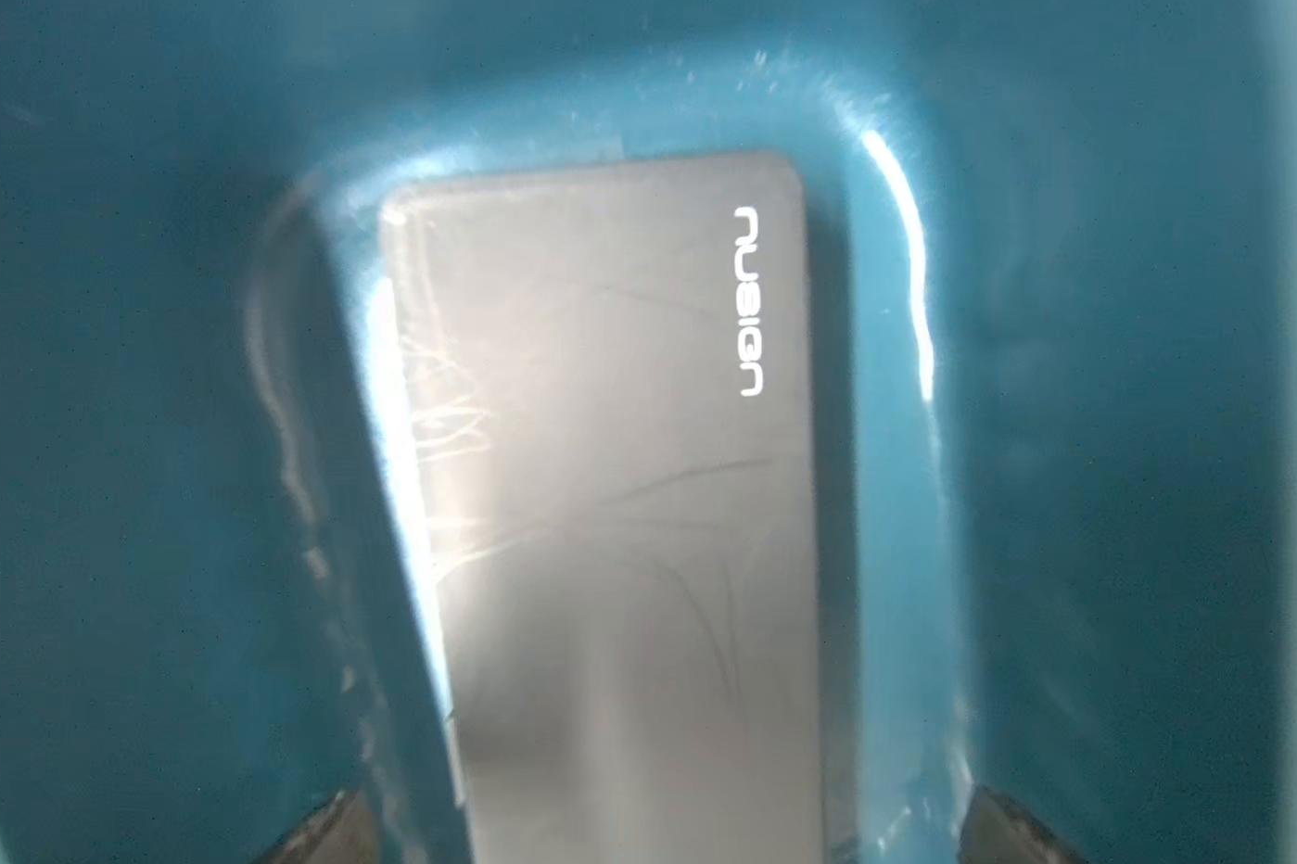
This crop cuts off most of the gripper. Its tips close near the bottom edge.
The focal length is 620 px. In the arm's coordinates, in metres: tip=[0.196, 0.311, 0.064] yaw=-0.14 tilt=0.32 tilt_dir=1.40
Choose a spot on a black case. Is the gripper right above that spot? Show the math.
Black case: pixel (611, 550)
Where the gripper would land: (672, 749)
Offset right in the image ≈ -0.011 m
Offset up in the image ≈ 0.036 m
Image right, in the arm's axes = (cos(yaw), sin(yaw)) = (cos(-0.14), sin(-0.14)) = (0.990, -0.140)
Image up, in the arm's axes = (-sin(yaw), cos(yaw)) = (0.140, 0.990)
Move = offset right · image right + offset up · image up = -0.011 · (0.990, -0.140) + 0.036 · (0.140, 0.990) = (-0.006, 0.037) m
Goal = tip + move = (0.196, 0.311) + (-0.006, 0.037) = (0.190, 0.348) m
Length of the move = √((-0.006)² + 0.037²) = 0.037 m
Lined up (within 0.02 m)? 0.037 ≥ 0.02, so no
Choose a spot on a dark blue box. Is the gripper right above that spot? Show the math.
Dark blue box: pixel (82, 402)
Where the gripper would land: (672, 749)
Offset right in the image ≈ -0.087 m
Offset up in the image ≈ 0.059 m
Image right, in the arm's axes = (cos(yaw), sin(yaw)) = (cos(-0.14), sin(-0.14)) = (0.990, -0.140)
Image up, in the arm's axes = (-sin(yaw), cos(yaw)) = (0.140, 0.990)
Move = offset right · image right + offset up · image up = -0.087 · (0.990, -0.140) + 0.059 · (0.140, 0.990) = (-0.078, 0.071) m
Goal = tip + move = (0.196, 0.311) + (-0.078, 0.071) = (0.118, 0.382) m
Length of the move = √((-0.078)² + 0.071²) = 0.105 m
Lined up (within 0.02 m)? 0.105 ≥ 0.02, so no
